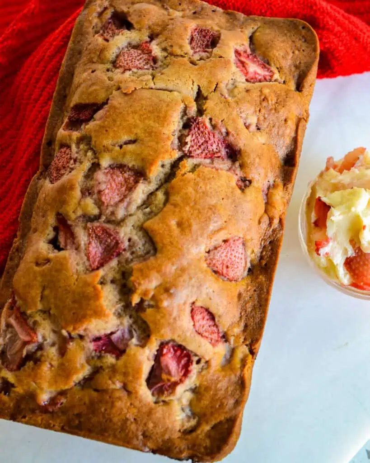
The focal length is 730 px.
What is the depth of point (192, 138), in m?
0.360
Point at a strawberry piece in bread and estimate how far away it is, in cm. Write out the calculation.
Pixel: (169, 368)
Endpoints: (155, 396), (181, 345)
Apparent span = √((181 - 155)² + (396 - 345)²) = 57 px
Real span ≈ 2.7 cm
Depth = focal length × real span / apparent span = 730 × 2.7 / 57 = 34.6 cm
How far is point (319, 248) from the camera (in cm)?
40.6
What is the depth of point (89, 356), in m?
0.346
